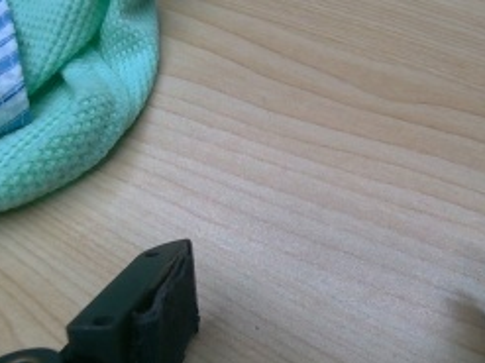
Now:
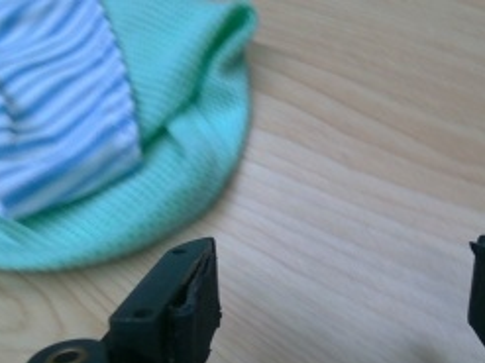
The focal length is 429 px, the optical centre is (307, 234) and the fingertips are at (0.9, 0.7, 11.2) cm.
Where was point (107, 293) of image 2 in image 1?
out of view
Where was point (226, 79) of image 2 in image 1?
[131, 21]
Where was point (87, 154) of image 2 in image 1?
out of view
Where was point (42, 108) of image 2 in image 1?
out of view
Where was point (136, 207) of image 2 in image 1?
[23, 159]
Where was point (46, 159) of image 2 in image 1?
out of view
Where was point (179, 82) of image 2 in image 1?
[75, 23]
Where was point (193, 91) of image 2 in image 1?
[92, 34]
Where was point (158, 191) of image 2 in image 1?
[51, 143]
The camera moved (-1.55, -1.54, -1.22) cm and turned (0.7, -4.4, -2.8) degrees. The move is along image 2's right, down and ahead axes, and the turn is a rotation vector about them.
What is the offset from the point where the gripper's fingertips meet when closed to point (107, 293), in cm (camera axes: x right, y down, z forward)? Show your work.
Same point in image 1: out of view, so can't triangulate
Estimated depth ≈ 13.3 cm
Right of the camera = (x - centre x) * depth / focal length = (107 - 307) * 13.3 / 429 = -6.2 cm
Down from the camera = (y - centre y) * depth / focal length = (293 - 234) * 13.3 / 429 = 1.8 cm
From the fingertips = (right, down, depth) - fingertips = (-6.2, 1.8, 13.3) - (0.9, 0.7, 11.2) = (-7.1, 1.1, 2.1) cm
Between the fingers? no
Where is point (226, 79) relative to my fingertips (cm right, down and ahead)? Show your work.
Same point in image 1: (131, 21)
Lens distortion: small
Corrected for the turn = (131, 21) rotated by (-0.7, 4.4, 2.8) degrees = (179, 26)
Disparity in y = 26 - 79 = -53 px
Pixels from centre = 26 - 234 = -208 px
Depth = (focal length * move down - pixels from centre * move ahead) / disparity = (429 * (-1.54) - (-208) * (-1.22)) / (-53) = (-660.66 - 253.76) / (-53) = -914.42 / (-53) = 17.3 cm
Right of the camera = (x - centre x) * depth / focal length = (226 - 307) * 17.3 / 429 = -3.3 cm
Down from the camera = (y - centre y) * depth / focal length = (79 - 234) * 17.3 / 429 = -6.3 cm
From the fingertips = (right, down, depth) - fingertips = (-3.3, -6.3, 17.3) - (0.9, 0.7, 11.2) = (-4.2, -7.0, 6.1) cm
Between the fingers? no
